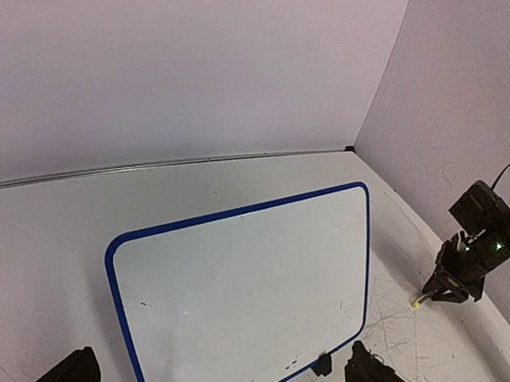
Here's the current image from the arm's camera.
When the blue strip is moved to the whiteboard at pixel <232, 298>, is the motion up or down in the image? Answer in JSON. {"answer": "down"}
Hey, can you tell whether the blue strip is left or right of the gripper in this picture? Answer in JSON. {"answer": "left"}
